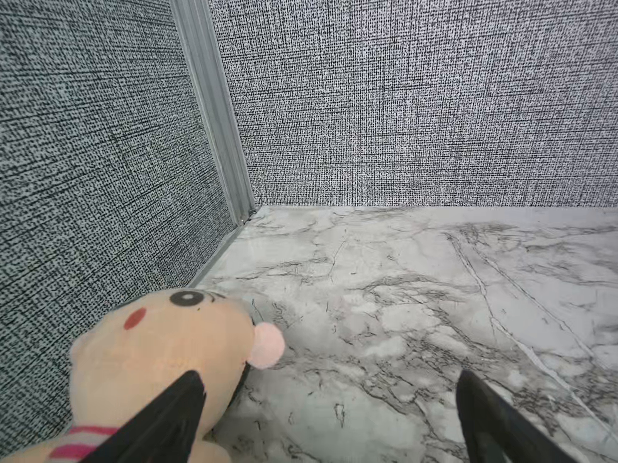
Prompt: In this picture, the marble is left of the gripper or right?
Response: Right.

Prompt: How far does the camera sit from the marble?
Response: 10.8 in.

